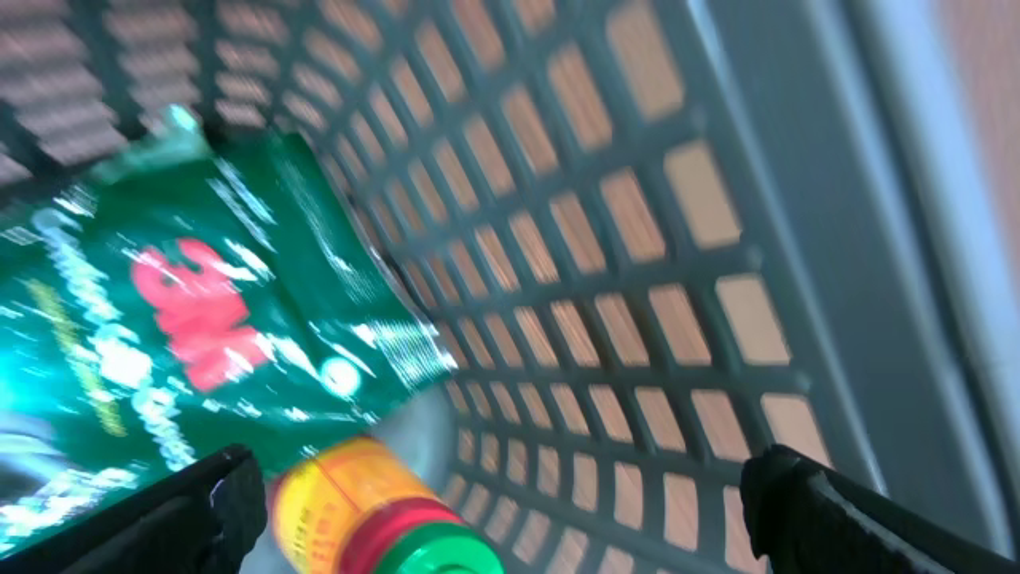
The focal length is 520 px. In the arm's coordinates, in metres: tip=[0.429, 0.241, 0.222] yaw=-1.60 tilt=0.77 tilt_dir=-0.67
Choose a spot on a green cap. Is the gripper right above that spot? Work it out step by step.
Green cap: pixel (440, 549)
Spot straight below the gripper: (346, 409)
Offset right in the image: about 0.011 m
Offset up in the image: about -0.033 m
Image right, in the arm's axes = (cos(yaw), sin(yaw)) = (cos(-1.60), sin(-1.60)) = (-0.029, -1.000)
Image up, in the arm's axes = (-sin(yaw), cos(yaw)) = (1.000, -0.029)
Move = offset right * image right + offset up * image up = 0.011 * (-0.029, -1.000) + (-0.033) * (1.000, -0.029) = (-0.033, -0.010) m
New position = tip + move = (0.429, 0.241) + (-0.033, -0.010) = (0.396, 0.231) m
Distance to move = sqrt((-0.033)^2 + (-0.010)^2) = 0.034 m
Lined up (within 0.02 m)? 0.034 >= 0.02, so no
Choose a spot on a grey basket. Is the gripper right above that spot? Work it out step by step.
Grey basket: pixel (628, 169)
Spot straight below the gripper: (346, 409)
Offset right in the image: about 0.043 m
Offset up in the image: about 0.069 m
Image right, in the arm's axes = (cos(yaw), sin(yaw)) = (cos(-1.60), sin(-1.60)) = (-0.029, -1.000)
Image up, in the arm's axes = (-sin(yaw), cos(yaw)) = (1.000, -0.029)
Move = offset right * image right + offset up * image up = 0.043 * (-0.029, -1.000) + 0.069 * (1.000, -0.029) = (0.068, -0.045) m
New position = tip + move = (0.429, 0.241) + (0.068, -0.045) = (0.497, 0.196) m
Distance to move = sqrt(0.068^2 + (-0.045)^2) = 0.082 m
Lined up (within 0.02 m)? 0.082 >= 0.02, so no
